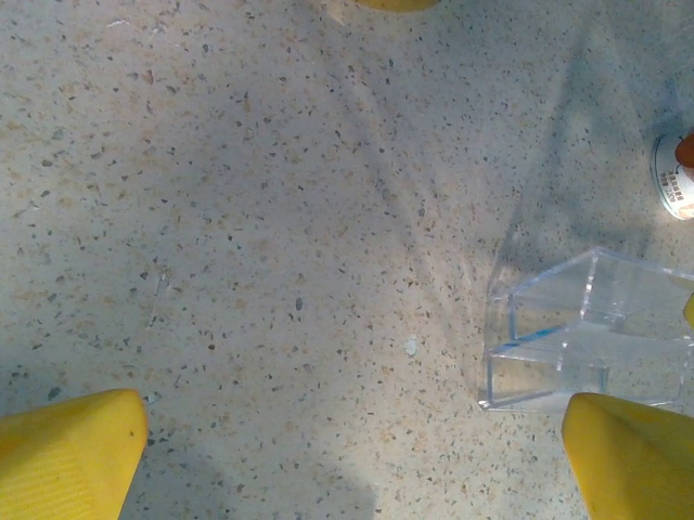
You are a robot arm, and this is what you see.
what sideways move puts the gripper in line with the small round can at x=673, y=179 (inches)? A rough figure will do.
10 right
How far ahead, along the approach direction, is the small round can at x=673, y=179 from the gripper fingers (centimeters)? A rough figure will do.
26
